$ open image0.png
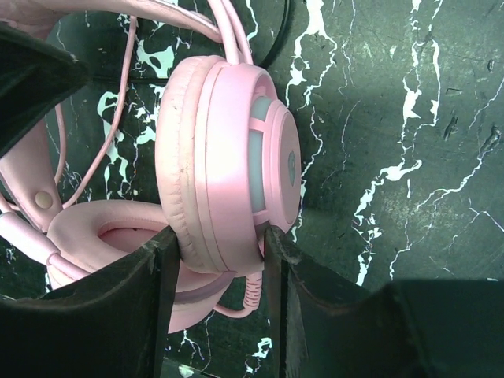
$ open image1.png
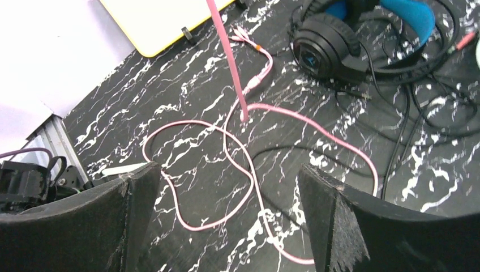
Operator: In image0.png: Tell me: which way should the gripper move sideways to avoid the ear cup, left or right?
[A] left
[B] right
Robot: B
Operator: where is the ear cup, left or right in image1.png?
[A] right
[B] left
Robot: A
